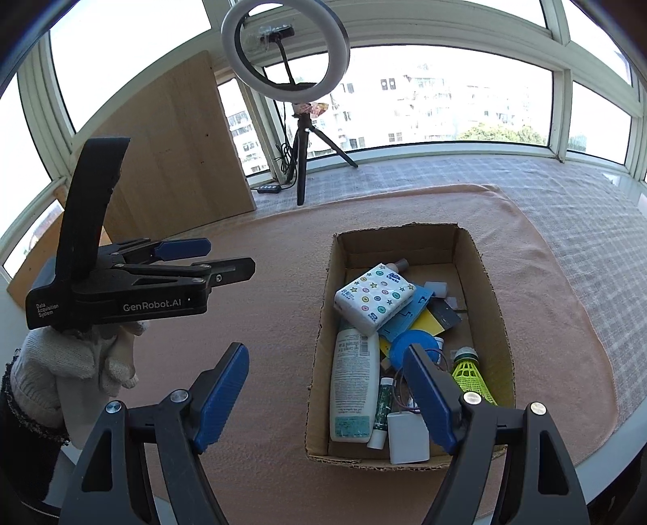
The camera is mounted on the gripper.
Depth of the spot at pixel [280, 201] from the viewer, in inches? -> 21.5 in
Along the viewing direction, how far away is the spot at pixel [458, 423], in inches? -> 2.5 in
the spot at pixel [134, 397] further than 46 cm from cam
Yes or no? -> No
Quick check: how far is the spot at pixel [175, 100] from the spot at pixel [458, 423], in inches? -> 25.8 in
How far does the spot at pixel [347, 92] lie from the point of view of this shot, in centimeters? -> 48.9 cm
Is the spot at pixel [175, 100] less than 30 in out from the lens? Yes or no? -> Yes
